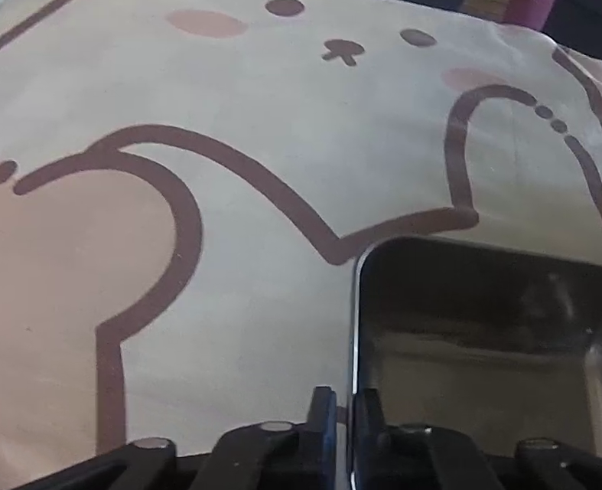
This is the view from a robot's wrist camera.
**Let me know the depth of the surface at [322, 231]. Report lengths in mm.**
248

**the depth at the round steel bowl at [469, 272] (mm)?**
Can't see any round steel bowl

